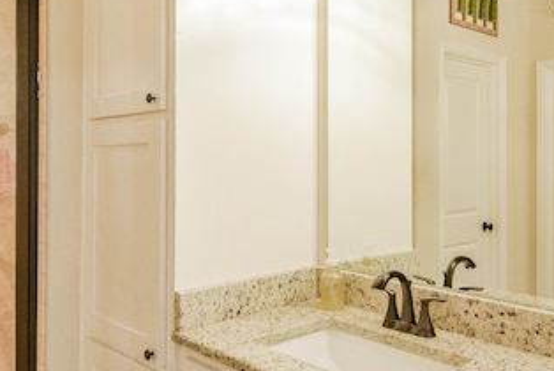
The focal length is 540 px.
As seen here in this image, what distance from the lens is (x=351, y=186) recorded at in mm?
1691

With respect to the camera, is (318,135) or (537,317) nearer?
(537,317)

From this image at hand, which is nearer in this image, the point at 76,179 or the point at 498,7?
the point at 498,7

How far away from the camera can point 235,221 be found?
150 cm

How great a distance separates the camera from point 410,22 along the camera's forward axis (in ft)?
5.19

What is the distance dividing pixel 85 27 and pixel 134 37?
0.35 m

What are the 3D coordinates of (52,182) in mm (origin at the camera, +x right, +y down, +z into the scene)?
(-734, -12, 1759)

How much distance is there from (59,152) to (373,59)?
1.06 m

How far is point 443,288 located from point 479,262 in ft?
0.38

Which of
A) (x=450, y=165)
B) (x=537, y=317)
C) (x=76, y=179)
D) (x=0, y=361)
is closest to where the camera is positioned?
(x=537, y=317)

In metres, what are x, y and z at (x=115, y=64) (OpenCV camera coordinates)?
(-0.48, -0.36, 1.59)

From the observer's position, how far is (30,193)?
178 cm

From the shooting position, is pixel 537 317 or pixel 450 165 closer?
pixel 537 317

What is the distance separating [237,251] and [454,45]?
2.73ft

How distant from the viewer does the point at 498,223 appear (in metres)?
1.39

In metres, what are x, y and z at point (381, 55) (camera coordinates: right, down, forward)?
(0.33, -0.41, 1.65)

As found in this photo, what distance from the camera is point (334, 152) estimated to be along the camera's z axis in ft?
5.55

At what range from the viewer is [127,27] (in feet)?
5.01

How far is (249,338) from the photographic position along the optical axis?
135 cm

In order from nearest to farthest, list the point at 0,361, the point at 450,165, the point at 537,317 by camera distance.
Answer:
1. the point at 537,317
2. the point at 450,165
3. the point at 0,361

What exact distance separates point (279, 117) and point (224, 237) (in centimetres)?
39

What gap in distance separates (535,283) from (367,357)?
453 mm

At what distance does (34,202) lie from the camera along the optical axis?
178 centimetres
